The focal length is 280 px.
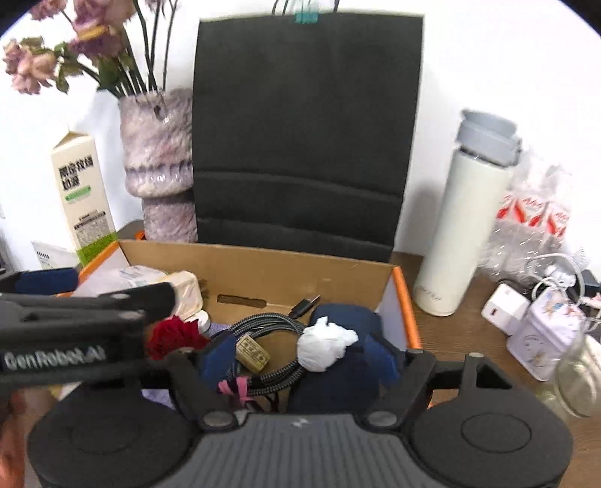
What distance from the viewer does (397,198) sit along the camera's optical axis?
0.899ft

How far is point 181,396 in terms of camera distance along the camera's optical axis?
0.207 ft

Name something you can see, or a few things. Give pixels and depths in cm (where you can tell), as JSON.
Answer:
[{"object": "coiled black braided cable", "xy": [263, 330]}, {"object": "white flask", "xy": [466, 225], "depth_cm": 24.0}, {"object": "white charger", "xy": [503, 308], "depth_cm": 27.9}, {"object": "small tin", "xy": [545, 334]}, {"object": "crumpled white tissue", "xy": [325, 349], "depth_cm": 19.9}]

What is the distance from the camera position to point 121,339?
0.070 m

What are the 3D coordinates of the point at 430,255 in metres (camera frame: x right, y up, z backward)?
(0.144, 0.016, -0.291)

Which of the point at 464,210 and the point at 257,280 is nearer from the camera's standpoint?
the point at 464,210

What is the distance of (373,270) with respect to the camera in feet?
0.882

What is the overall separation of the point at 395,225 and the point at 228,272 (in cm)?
18.9

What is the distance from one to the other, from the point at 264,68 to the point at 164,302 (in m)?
0.253

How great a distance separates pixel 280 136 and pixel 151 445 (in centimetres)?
29.2

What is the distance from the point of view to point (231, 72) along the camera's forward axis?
24.1cm

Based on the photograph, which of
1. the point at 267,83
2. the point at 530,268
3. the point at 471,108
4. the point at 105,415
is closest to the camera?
the point at 105,415

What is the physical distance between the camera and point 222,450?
4.5cm

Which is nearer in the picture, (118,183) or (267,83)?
(267,83)

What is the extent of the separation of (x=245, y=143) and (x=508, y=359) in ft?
1.283

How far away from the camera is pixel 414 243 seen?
1.382ft

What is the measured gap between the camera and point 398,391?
67 millimetres

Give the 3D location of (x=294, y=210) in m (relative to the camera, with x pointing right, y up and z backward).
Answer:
(-0.008, 0.070, -0.317)
